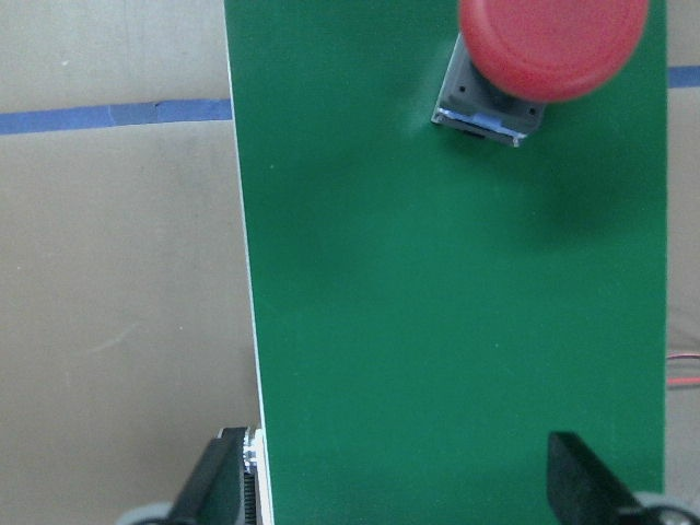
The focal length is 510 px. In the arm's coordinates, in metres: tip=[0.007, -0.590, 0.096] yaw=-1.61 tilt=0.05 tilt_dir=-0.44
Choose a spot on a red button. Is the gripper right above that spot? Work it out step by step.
Red button: at (543, 49)
Going straight down, the gripper lands at: (383, 413)
Error right in the image ≈ 0.035 m
Error up in the image ≈ 0.109 m
Image right, in the arm's axes = (cos(yaw), sin(yaw)) = (cos(-1.61), sin(-1.61)) = (-0.039, -0.999)
Image up, in the arm's axes = (-sin(yaw), cos(yaw)) = (0.999, -0.039)
Move = error right × image right + error up × image up = 0.035 × (-0.039, -0.999) + 0.109 × (0.999, -0.039) = (0.108, -0.039) m
Target = tip + move = (0.007, -0.590) + (0.108, -0.039) = (0.115, -0.629) m
Length of the move = √(0.108² + (-0.039)²) = 0.115 m
Lined up (within 0.02 m)? 0.115 ≥ 0.02, so no
